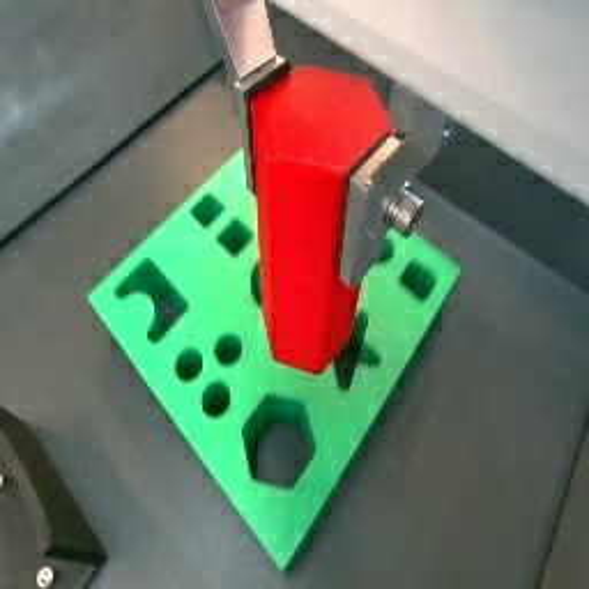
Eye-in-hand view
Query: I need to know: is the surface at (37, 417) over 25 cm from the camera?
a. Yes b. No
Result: a.
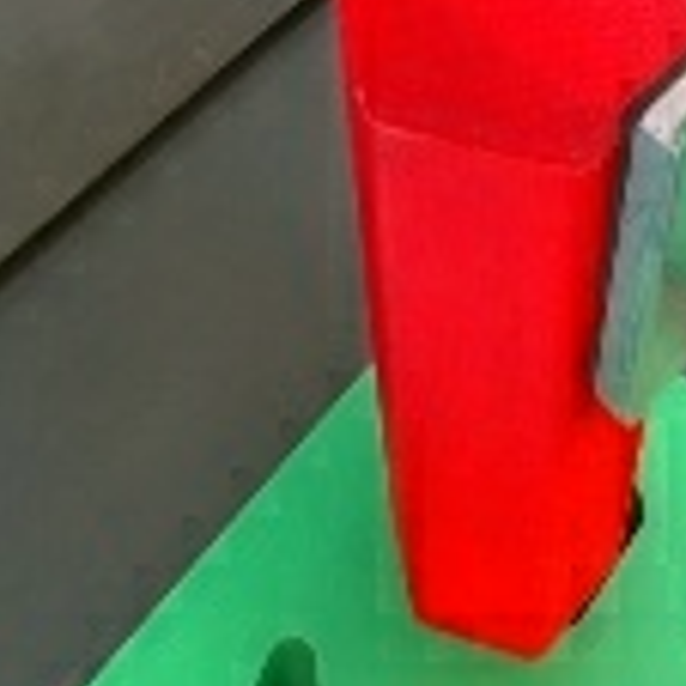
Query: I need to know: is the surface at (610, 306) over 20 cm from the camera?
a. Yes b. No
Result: b.
